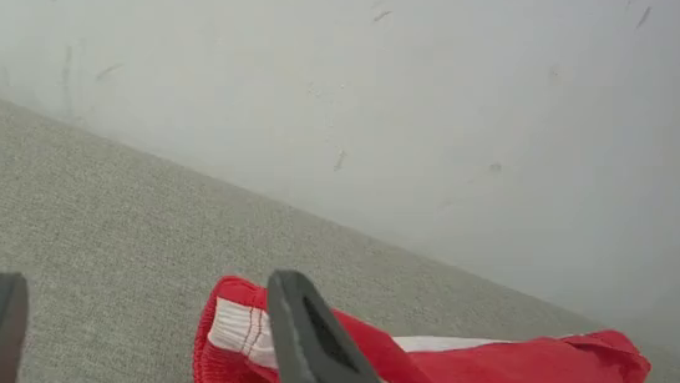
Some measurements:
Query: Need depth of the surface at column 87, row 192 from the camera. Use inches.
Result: 13.4
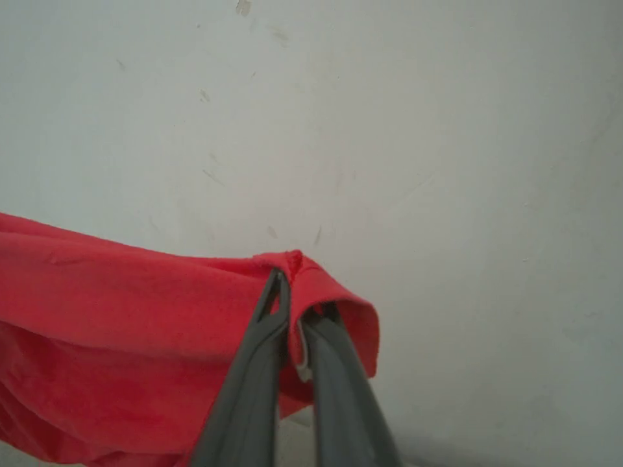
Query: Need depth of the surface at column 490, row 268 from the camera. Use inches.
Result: 14.1
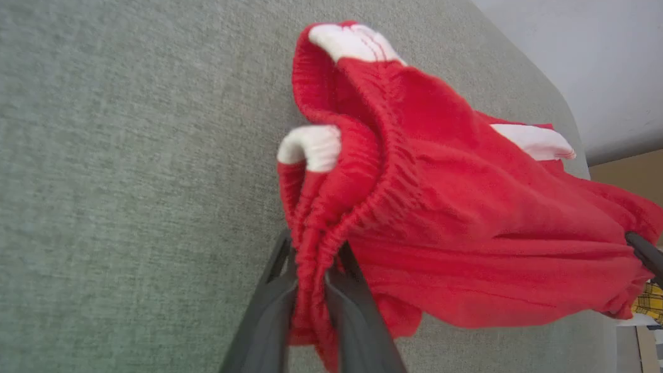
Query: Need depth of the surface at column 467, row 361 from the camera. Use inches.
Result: 7.7
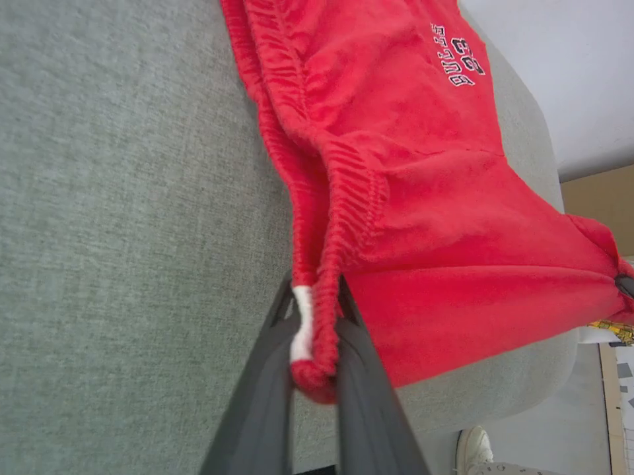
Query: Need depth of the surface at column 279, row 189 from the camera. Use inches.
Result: 5.8
